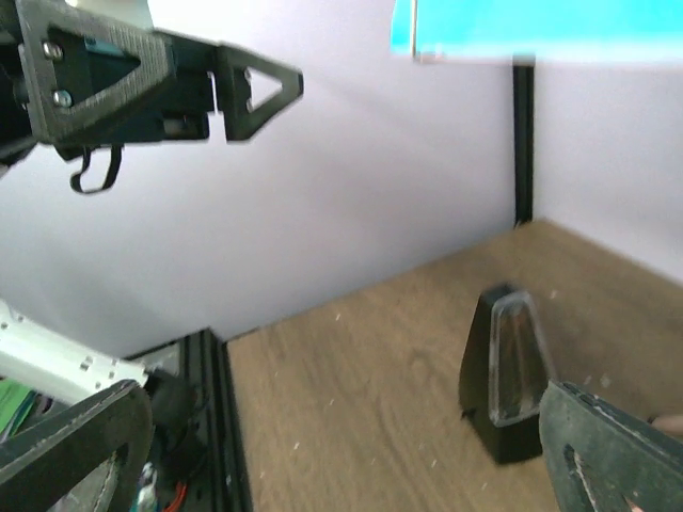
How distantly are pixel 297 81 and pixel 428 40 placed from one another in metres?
0.08

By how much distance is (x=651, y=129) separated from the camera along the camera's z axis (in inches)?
23.93

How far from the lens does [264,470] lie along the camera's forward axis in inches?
21.01

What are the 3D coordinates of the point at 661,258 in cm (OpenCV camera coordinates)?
(52.0, 0.4, 66.6)

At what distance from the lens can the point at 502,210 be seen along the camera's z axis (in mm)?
936

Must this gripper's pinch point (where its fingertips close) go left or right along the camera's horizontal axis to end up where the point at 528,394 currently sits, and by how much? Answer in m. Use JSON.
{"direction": "right", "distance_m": 0.204}

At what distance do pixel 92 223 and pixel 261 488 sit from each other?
0.49 m

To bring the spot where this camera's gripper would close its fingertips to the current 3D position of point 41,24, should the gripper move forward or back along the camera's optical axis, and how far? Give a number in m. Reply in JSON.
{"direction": "forward", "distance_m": 0.091}

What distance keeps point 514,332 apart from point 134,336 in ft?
2.25

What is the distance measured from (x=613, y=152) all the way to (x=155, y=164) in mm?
751

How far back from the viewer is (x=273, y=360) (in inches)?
27.80

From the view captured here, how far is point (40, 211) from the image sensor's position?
0.65 metres

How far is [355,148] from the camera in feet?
2.51

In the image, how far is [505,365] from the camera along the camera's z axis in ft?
1.41

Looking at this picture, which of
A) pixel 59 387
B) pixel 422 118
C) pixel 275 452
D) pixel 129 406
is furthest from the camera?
pixel 422 118

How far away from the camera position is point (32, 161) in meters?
0.61

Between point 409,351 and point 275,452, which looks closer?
point 275,452

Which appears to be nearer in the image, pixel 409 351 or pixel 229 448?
pixel 229 448

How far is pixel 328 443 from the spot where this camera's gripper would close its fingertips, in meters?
0.50

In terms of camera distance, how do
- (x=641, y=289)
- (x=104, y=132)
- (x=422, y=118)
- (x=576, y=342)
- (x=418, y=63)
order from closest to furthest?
(x=104, y=132), (x=576, y=342), (x=641, y=289), (x=418, y=63), (x=422, y=118)

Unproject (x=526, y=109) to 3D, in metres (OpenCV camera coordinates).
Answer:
(0.369, -0.289, 0.815)

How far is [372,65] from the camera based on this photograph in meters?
0.71

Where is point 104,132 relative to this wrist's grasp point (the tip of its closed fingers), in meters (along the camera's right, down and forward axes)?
(-0.117, -0.095, 0.108)

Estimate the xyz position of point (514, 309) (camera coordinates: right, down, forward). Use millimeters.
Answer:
(171, 53, 405)

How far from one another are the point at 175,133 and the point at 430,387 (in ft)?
1.56

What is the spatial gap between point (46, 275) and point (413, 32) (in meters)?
0.72
